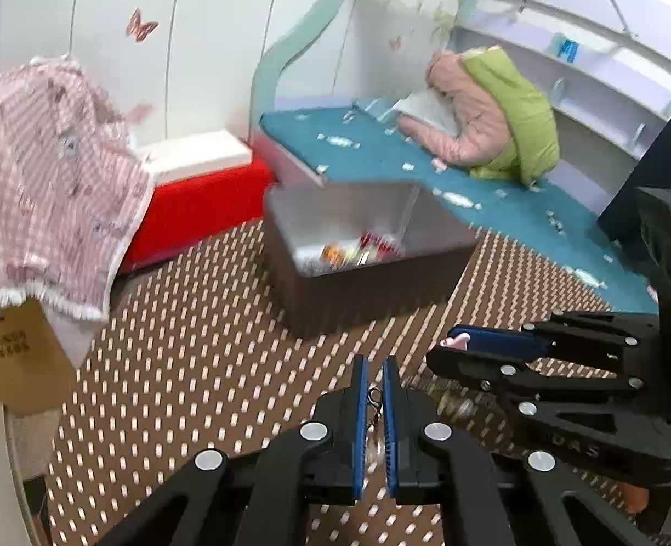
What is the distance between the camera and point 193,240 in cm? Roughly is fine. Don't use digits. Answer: one hundred nineteen centimetres
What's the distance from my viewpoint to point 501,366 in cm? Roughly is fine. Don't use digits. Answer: fourteen centimetres
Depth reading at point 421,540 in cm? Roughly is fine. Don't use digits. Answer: fourteen centimetres
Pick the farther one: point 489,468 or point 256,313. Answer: point 256,313
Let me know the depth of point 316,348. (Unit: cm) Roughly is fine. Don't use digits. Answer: twenty-three centimetres
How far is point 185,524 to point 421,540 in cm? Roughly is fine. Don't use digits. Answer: fifteen centimetres
